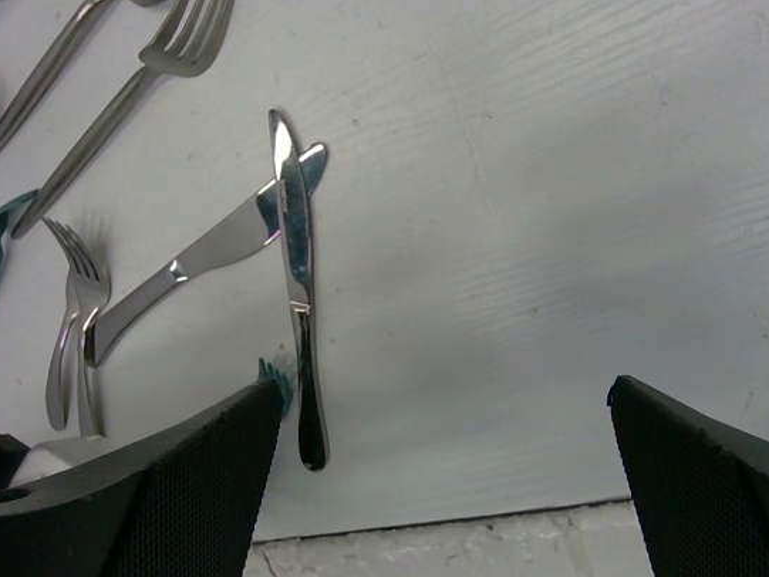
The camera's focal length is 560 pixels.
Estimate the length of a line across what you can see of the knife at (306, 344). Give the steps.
Real span ≈ 18.0 cm
Edges: (286, 124), (318, 469)
Span in the image = √((318 - 286)² + (469 - 124)²) = 346 px
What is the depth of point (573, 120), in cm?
21.0
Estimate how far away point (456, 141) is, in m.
0.227
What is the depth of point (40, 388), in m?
0.376
